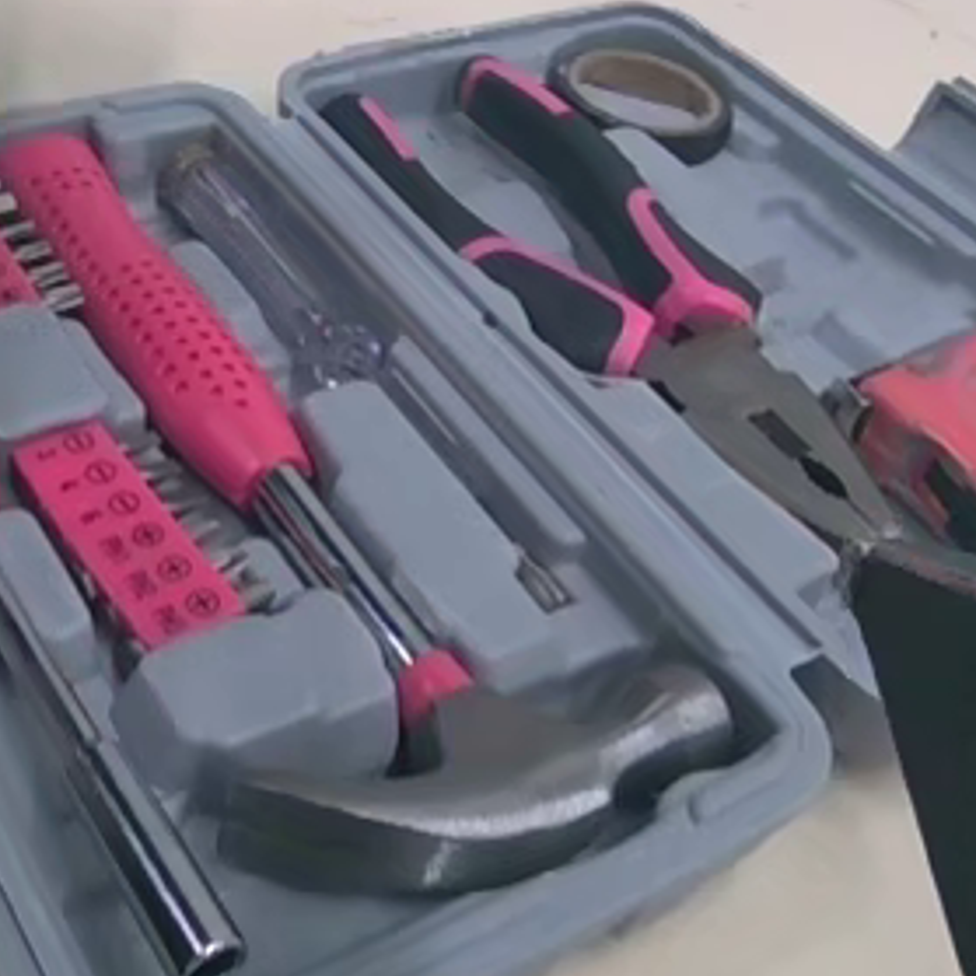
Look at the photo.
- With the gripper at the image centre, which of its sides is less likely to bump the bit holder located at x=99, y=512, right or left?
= right
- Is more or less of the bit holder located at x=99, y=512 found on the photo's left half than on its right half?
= more
